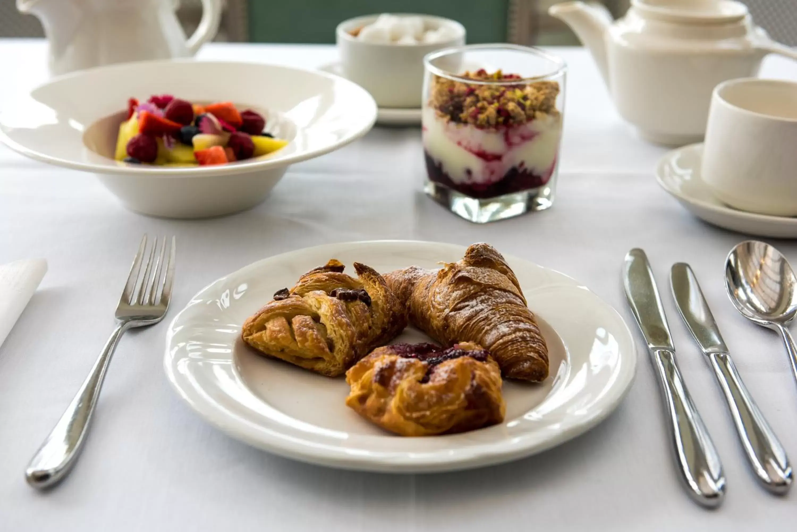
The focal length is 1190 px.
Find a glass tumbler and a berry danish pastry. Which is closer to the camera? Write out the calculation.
Glass tumbler: pixel (492, 128), depth ~ 66.7 cm
Berry danish pastry: pixel (427, 388), depth ~ 46.6 cm
Compare the depths: 46.6 < 66.7
Answer: berry danish pastry
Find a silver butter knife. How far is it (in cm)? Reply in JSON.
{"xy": [673, 387], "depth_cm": 51.0}
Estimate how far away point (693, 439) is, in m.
0.474
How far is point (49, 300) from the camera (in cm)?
59.3
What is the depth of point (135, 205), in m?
0.689
